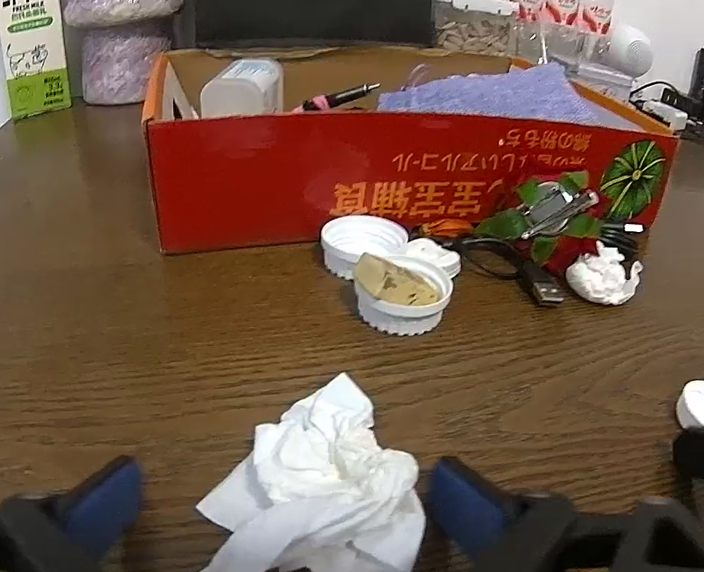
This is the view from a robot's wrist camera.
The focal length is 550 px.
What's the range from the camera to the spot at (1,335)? around 0.205 m
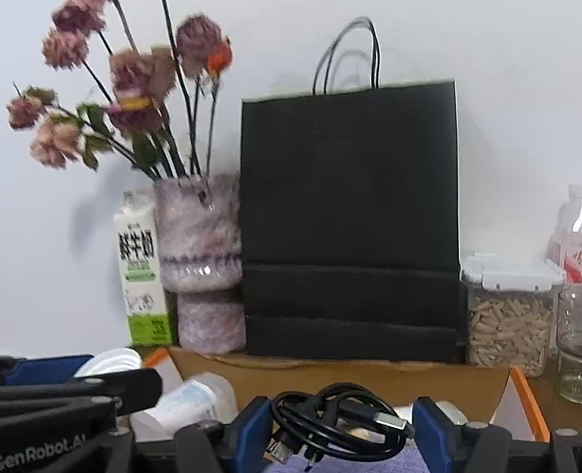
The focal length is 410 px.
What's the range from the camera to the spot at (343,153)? around 0.442 m
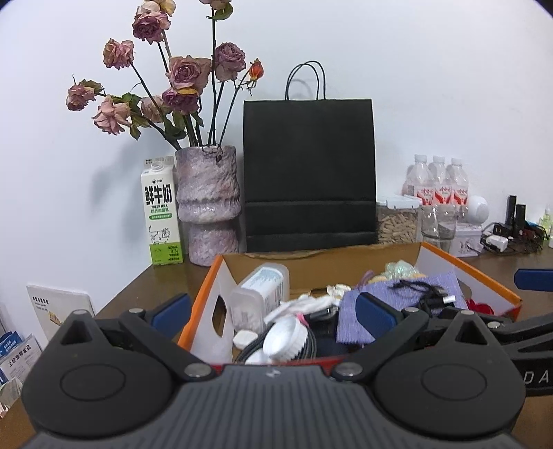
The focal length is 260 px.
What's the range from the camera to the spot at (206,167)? around 0.458 m
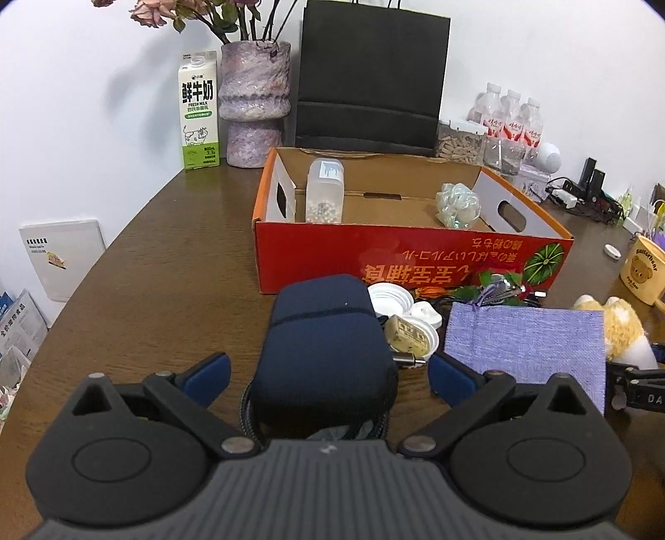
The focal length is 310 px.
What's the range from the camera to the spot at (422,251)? around 0.247 m
